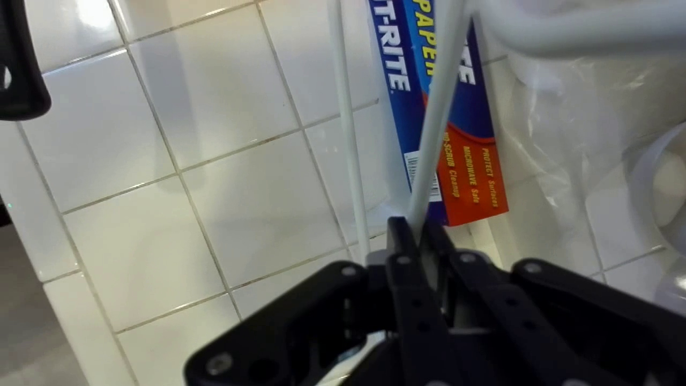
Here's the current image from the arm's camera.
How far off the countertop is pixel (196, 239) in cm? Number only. 0.0
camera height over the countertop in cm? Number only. 34.5
